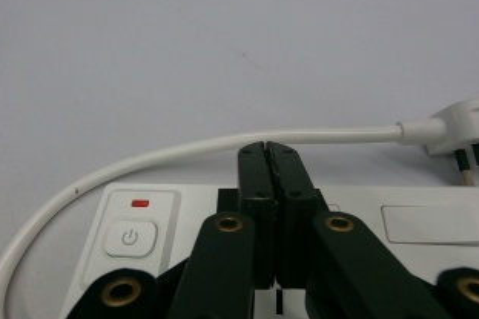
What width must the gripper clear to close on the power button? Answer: 13 millimetres
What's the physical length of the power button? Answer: 18 millimetres
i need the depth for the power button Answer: 116 millimetres
